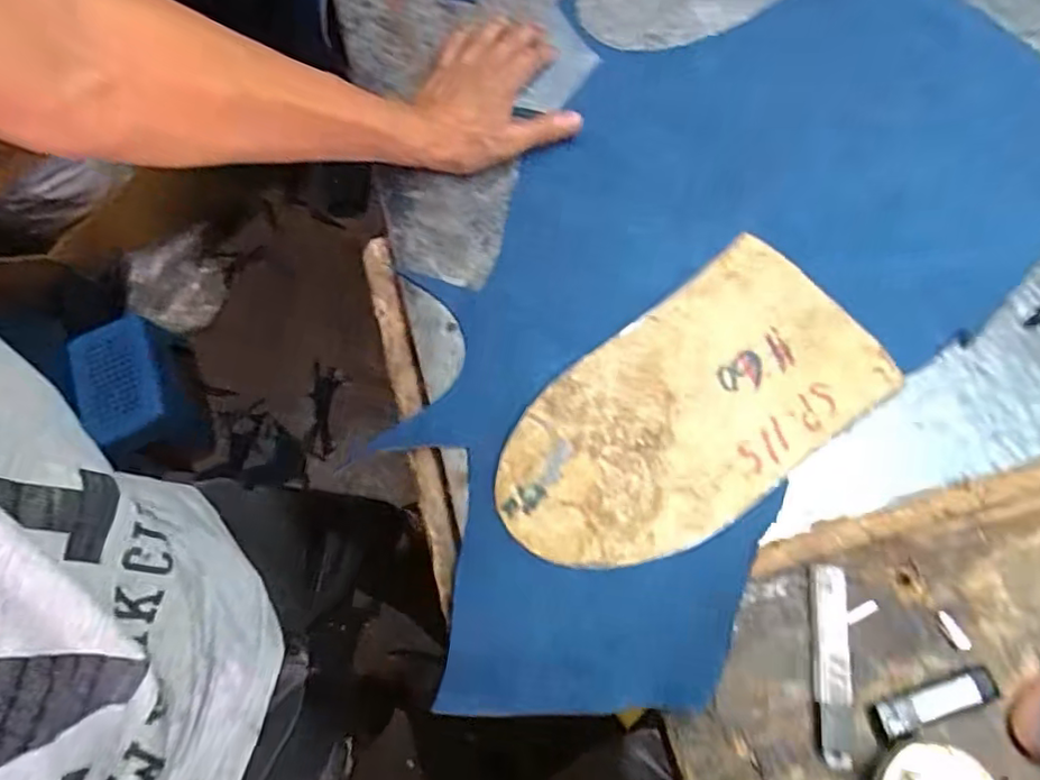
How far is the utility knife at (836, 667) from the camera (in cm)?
42.3
